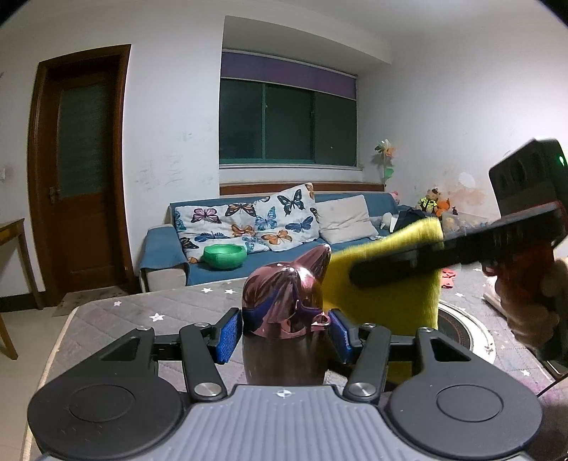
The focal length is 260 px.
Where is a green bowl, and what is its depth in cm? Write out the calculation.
Position in the image: (227, 256)
Opposite edges: (202, 256), (246, 256)
Size in the image = 246 - 202 = 44 px
True size ~ 25.2 cm
Distance from the camera = focal length * true size / size in the image = 260 * 25.2 / 44 = 148.9 cm
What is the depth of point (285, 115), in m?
2.709
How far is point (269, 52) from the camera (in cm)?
233.3
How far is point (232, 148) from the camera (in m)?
2.559
